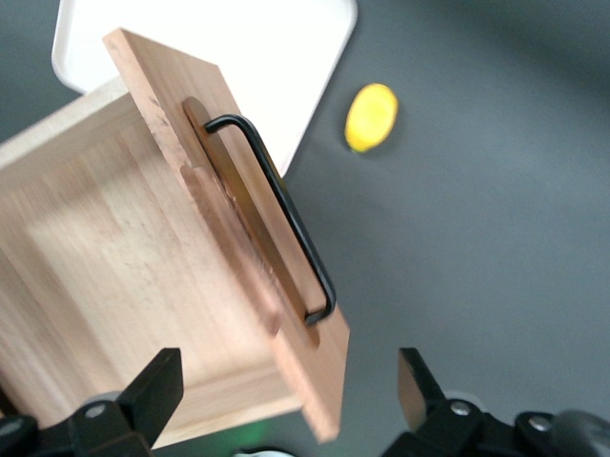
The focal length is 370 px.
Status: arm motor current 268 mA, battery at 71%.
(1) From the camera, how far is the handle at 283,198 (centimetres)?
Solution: 20.2 centimeters.
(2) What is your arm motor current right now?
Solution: 268 mA
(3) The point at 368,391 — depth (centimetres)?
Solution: 61.3 centimeters.
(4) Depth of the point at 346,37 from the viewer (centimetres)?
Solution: 45.4 centimeters.
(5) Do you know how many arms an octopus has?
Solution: An octopus has eight arms.
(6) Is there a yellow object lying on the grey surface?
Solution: Yes, a small yellow object is lying on the grey surface.
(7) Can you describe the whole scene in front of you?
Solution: A light wooden drawer with a black bar on its front sits on the left over a grey surface. A white tray-like object is partly in view at the top, and a small rounded yellow item lies to the right of it. Your two dark gripper fingers show along the bottom edge.
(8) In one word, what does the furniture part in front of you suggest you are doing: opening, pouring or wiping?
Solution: Opening
